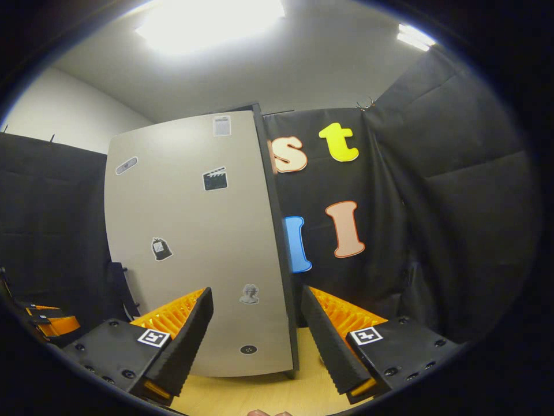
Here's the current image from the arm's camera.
Find the distance between pixel <157, 168> and the camera.
(A) 495 mm
(B) 329 mm
(C) 746 mm
=> B
Check whether pixel <371, 291> lies at a greater depth than pixel <153, 89>.
(A) No
(B) Yes
=> A
Quick one: depth of pixel <191, 96>?
(A) 862 mm
(B) 224 mm
(C) 439 mm
(D) 1690 mm
=> D
